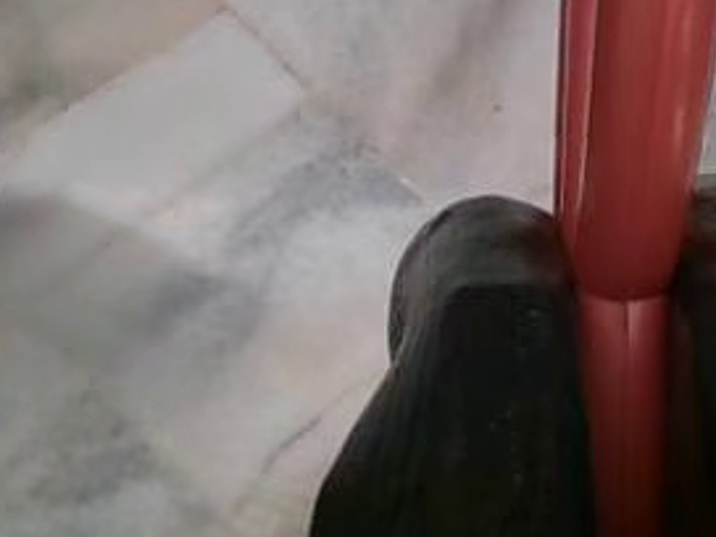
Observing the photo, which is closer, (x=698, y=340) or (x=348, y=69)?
(x=698, y=340)

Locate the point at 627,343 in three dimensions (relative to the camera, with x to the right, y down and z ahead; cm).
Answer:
(1.9, 0.5, 7.5)

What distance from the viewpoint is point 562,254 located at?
0.08 m

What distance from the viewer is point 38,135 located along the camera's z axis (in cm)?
94.1

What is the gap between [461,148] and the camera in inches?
33.71

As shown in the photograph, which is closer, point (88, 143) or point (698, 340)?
point (698, 340)

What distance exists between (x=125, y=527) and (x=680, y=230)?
828mm

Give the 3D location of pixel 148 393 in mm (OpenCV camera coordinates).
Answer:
(-158, 95, 872)

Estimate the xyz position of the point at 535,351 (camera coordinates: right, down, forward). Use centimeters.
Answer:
(1.1, 0.5, 6.6)

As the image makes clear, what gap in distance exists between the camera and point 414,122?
2.853ft

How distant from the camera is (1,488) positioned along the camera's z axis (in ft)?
2.90

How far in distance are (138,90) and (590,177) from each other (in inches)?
35.02

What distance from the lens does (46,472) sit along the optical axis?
2.881 ft

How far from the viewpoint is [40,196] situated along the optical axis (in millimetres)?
928

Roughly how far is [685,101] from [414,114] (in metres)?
0.81

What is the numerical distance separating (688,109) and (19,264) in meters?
0.90

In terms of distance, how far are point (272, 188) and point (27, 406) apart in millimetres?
253

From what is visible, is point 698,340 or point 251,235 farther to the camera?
point 251,235

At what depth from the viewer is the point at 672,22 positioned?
68 millimetres

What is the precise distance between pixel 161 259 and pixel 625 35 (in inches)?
33.11

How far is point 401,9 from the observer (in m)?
0.89
